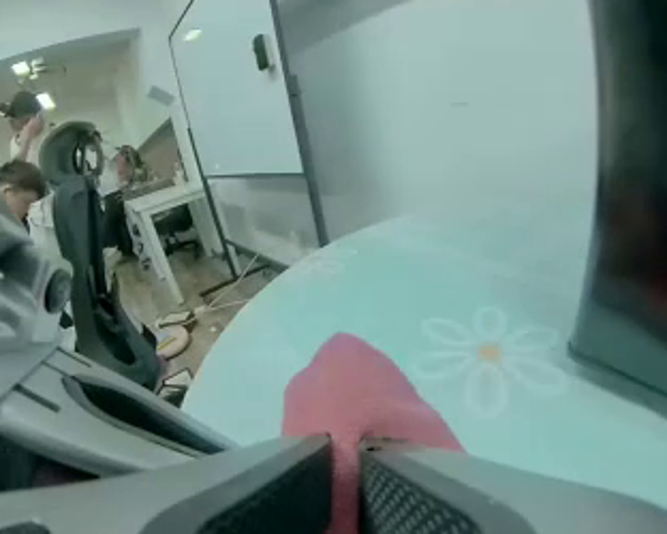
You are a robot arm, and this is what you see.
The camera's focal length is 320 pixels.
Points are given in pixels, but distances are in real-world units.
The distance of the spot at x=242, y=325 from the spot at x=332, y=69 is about one hundred five centimetres.
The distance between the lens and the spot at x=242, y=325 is forty-two centimetres.
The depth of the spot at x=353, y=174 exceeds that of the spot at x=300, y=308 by seventy-nine centimetres.
